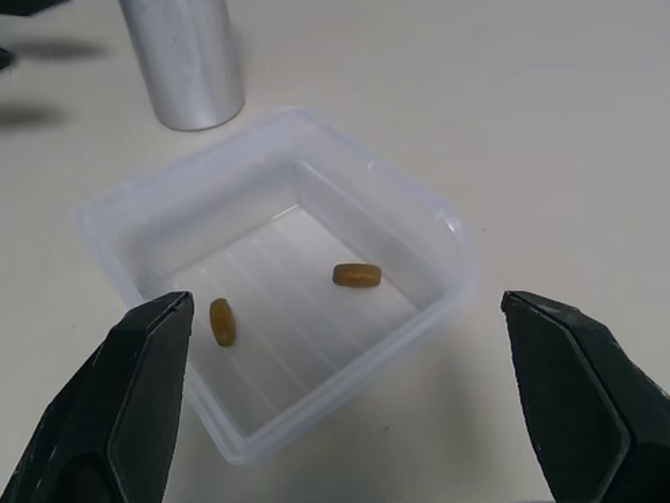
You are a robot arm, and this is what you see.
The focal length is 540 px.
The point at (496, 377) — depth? Around 0.178 metres.
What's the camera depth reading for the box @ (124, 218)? Close to 0.200 metres.
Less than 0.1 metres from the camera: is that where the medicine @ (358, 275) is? nope
